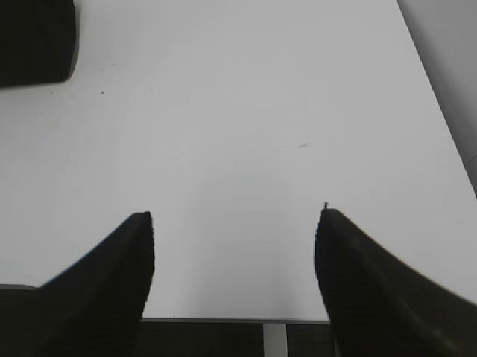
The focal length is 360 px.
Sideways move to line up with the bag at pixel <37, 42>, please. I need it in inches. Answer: left by 7.7 inches
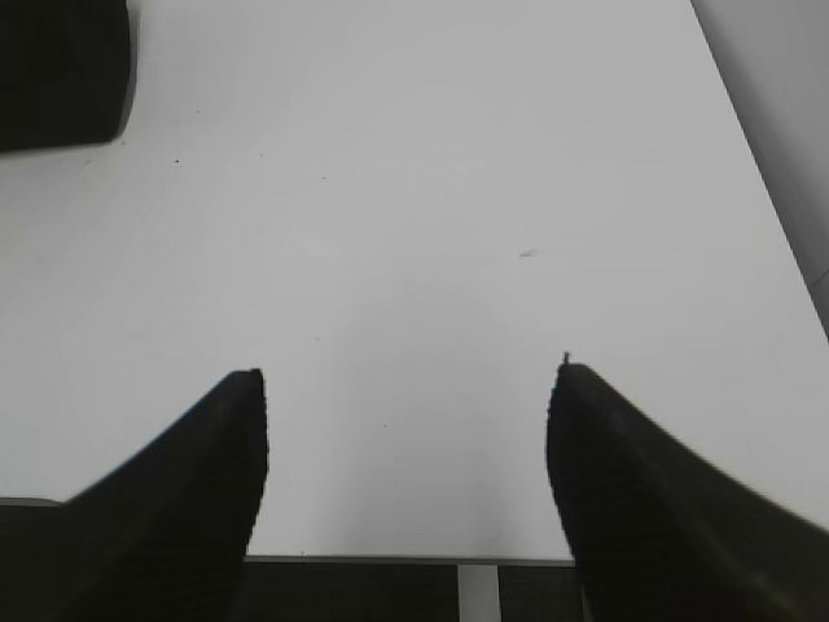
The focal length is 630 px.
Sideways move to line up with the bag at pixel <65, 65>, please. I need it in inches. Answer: left by 7.6 inches
